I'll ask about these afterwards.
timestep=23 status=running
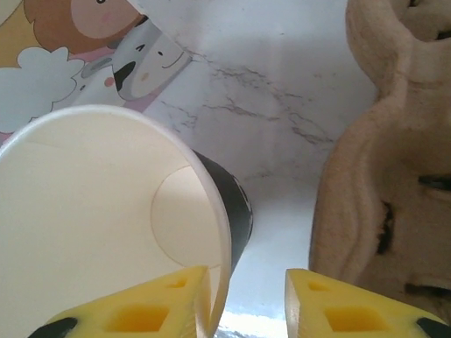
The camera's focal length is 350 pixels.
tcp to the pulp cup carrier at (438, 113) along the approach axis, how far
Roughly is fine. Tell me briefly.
About 41 millimeters.

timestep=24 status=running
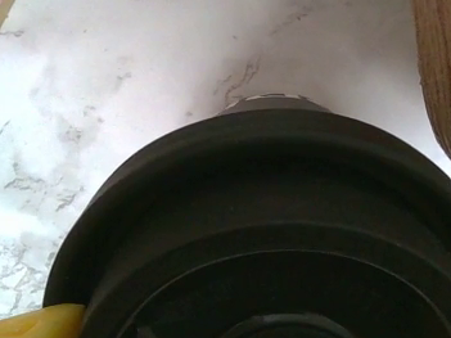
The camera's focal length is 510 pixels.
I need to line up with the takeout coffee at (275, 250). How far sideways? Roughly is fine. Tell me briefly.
Approximately 2 millimeters to the left.

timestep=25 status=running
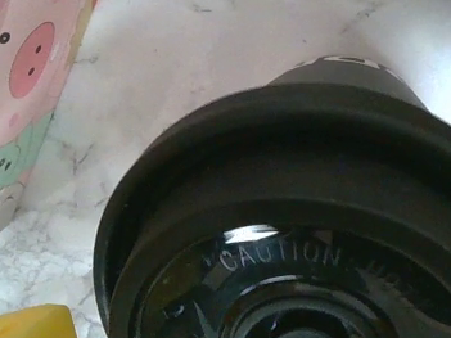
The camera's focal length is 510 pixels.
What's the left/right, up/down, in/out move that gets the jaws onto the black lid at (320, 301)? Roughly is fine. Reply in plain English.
Should be 5 millimeters to the right, 16 millimeters up and 9 millimeters back.

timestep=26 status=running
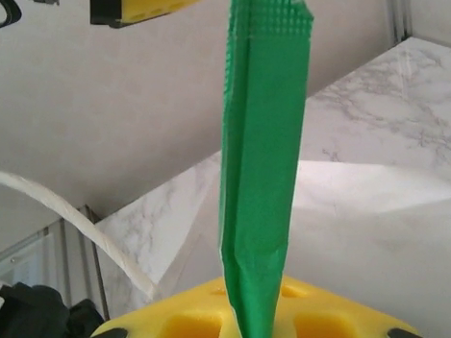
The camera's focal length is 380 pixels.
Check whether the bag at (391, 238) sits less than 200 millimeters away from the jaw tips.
yes

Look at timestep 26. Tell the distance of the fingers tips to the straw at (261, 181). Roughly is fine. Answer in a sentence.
The straw at (261, 181) is 46 millimeters away.

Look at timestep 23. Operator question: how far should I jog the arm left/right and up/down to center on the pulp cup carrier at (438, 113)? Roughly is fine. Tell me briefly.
64 millimeters to the right and 34 millimeters up, roughly.

